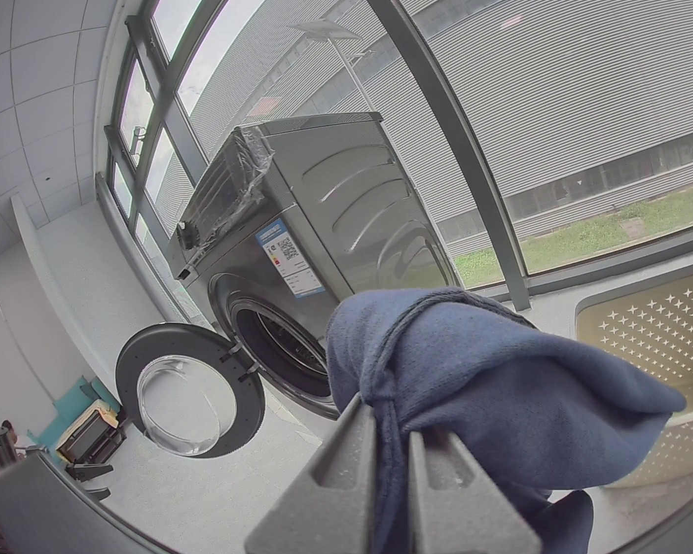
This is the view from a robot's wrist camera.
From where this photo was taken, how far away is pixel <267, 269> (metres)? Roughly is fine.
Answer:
The camera is 0.38 m from pixel <267, 269>.
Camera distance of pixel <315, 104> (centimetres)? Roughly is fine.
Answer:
That's 98 cm.
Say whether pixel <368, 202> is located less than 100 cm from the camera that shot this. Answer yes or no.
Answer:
Yes.
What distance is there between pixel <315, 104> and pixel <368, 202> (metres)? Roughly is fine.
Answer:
Just about 0.85 m.
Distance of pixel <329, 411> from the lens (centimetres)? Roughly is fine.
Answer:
Approximately 64 cm.
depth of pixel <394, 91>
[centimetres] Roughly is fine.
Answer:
About 78 cm from the camera.
